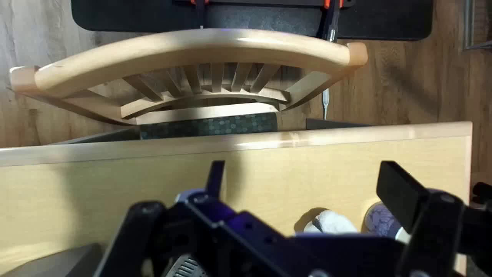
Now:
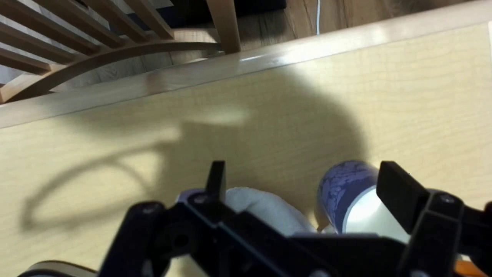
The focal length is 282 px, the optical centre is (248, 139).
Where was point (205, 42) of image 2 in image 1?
[278, 99]
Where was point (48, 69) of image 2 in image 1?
[162, 99]
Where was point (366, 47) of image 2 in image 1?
[404, 139]
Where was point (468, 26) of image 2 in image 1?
[456, 137]
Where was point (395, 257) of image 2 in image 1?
on the gripper
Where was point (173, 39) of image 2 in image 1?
[257, 93]
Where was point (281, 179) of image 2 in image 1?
[346, 207]
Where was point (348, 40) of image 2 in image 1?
[395, 134]
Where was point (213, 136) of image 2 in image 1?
[313, 177]
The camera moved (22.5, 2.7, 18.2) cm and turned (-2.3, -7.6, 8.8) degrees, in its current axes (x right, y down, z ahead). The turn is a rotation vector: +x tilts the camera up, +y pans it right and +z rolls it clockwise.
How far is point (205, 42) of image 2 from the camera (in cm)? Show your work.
Same point in image 1: (278, 99)
Lens distortion: small
With the camera's turn undone = (278, 99) rotated by (2.3, 7.6, -8.8) degrees = (309, 79)
Shift in x = 309 − 205 = 104 px
Pixels from centre = 309 − 248 = 61 px
Depth = (focal length × move right − pixels from centre × move ahead) ÷ shift = (282 × 22.5 − 61 × 18.2) ÷ 104 = (6345 − 1110.2) ÷ 104 = 5234.8 ÷ 104 = 50.3 cm
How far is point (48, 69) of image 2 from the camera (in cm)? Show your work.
Same point in image 1: (162, 99)
Lens distortion: small
With the camera's turn undone = (162, 99) rotated by (2.3, 7.6, -8.8) degrees = (195, 99)
Shift in x = 195 − 48 = 147 px
Pixels from centre = 195 − 248 = -53 px
Depth = (focal length × move right − pixels from centre × move ahead) ÷ shift = (282 × 22.5 − (-53) × 18.2) ÷ 147 = (6345 − (-964.6)) ÷ 147 = 7309.6 ÷ 147 = 49.7 cm
